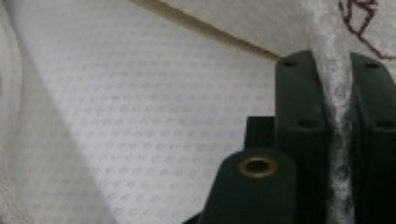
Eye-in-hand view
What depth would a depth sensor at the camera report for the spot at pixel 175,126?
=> 16.2 cm
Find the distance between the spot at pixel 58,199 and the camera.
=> 16.6 cm
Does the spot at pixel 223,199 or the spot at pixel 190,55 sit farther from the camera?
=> The spot at pixel 190,55
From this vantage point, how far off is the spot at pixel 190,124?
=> 16.0 cm
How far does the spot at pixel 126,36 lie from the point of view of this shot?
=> 17.9 cm
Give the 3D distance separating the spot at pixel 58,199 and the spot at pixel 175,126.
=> 4.3 cm
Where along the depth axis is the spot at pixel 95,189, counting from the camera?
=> 16.3 cm
